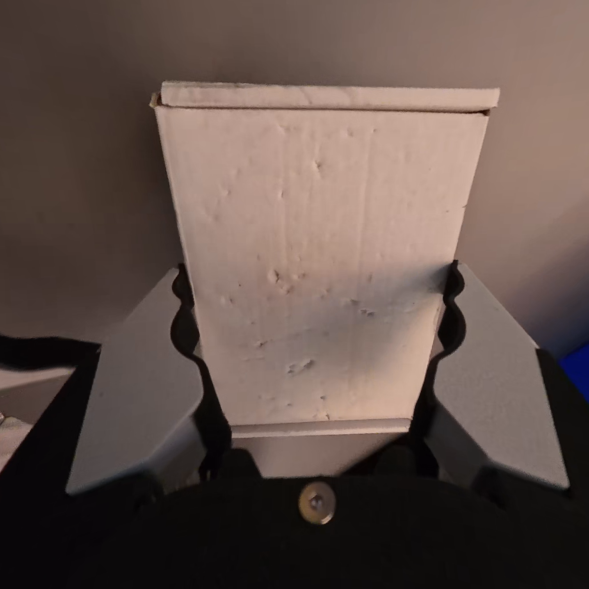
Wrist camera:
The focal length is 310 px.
What is the distance between the camera and the box located at <321, 233>? Answer: 115 millimeters
Check the photo: how much farther is the spot at <422, 447> than the spot at <448, 162>? Answer: 148 millimeters
I'd like the distance from the camera to the spot at <345, 350>. Answer: 142 millimeters
